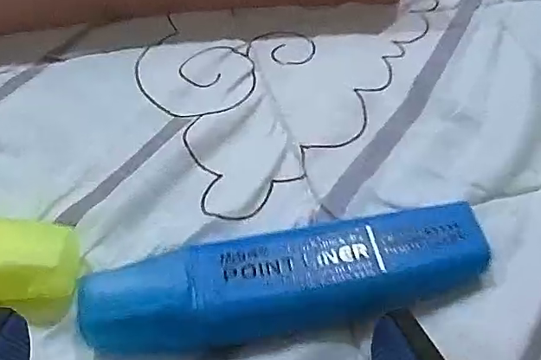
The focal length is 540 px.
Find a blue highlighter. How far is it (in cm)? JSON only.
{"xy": [219, 294], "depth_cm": 11.6}
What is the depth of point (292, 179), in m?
0.148
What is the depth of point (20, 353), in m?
0.109
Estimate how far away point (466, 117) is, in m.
0.156
